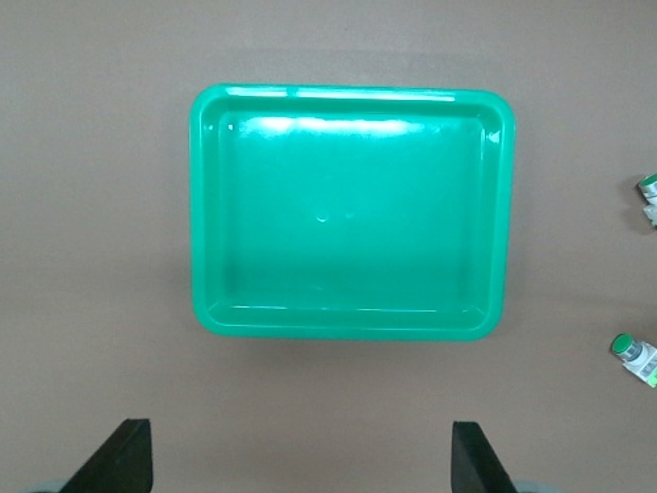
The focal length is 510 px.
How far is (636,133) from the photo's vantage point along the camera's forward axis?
21.17 inches

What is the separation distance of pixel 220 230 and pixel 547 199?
357 mm

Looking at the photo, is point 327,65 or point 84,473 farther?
point 327,65

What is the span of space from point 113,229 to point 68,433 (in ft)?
0.816

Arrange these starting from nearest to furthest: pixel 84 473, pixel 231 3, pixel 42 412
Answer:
pixel 84 473 → pixel 231 3 → pixel 42 412

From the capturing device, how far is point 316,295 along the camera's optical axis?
1.861 ft

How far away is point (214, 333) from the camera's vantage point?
57.6cm

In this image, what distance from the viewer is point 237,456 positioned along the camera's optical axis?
1.966 feet

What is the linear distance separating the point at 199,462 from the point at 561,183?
20.48 inches

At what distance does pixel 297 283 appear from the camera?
565 millimetres

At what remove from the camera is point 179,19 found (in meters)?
0.523

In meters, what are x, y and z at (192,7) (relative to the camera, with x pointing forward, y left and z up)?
(0.521, 0.140, 0.247)

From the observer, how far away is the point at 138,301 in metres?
0.571

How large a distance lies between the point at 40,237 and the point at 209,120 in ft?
0.762

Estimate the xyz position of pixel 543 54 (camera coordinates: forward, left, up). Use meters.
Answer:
(0.525, -0.225, 0.201)

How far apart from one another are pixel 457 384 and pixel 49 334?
46.8 cm

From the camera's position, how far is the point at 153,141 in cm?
54.3

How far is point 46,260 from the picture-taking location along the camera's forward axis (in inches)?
22.23

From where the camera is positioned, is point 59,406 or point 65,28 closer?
point 65,28

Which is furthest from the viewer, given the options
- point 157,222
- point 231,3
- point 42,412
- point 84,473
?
point 42,412

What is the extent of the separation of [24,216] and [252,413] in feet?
1.100

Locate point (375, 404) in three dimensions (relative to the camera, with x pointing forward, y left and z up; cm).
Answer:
(58.8, -5.4, -18.1)

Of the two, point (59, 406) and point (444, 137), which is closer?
point (444, 137)
